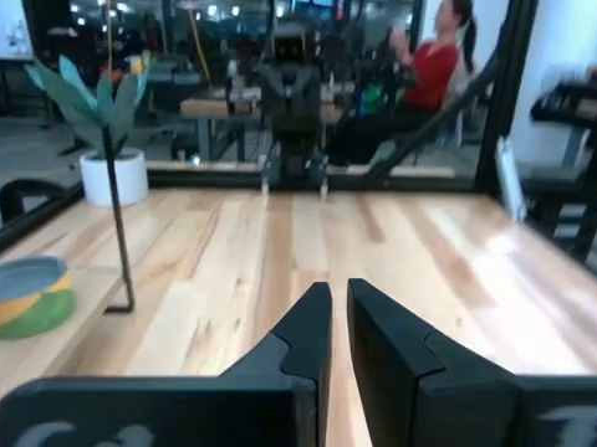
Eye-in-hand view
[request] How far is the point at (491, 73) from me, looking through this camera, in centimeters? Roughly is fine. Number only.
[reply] 69
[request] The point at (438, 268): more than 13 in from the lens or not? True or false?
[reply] true
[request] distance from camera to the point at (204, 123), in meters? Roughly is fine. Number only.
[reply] 1.90
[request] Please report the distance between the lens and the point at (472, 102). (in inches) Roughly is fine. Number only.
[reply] 28
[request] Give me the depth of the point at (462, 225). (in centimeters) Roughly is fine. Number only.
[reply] 63
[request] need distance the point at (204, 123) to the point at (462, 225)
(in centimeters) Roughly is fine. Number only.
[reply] 152
